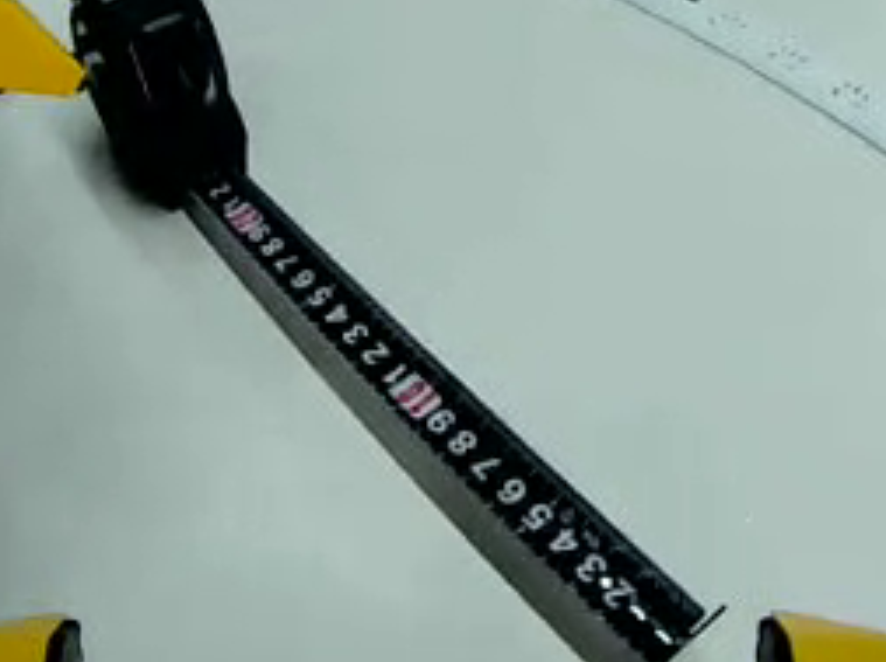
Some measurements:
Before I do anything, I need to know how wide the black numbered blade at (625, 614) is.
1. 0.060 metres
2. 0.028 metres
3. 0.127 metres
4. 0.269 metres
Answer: 2
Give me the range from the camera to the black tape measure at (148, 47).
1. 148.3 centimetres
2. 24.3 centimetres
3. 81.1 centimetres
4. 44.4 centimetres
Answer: 2
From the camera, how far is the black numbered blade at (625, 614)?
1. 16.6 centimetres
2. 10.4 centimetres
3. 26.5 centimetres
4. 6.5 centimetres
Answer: 1
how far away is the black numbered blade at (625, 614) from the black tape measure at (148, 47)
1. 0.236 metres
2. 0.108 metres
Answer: 1
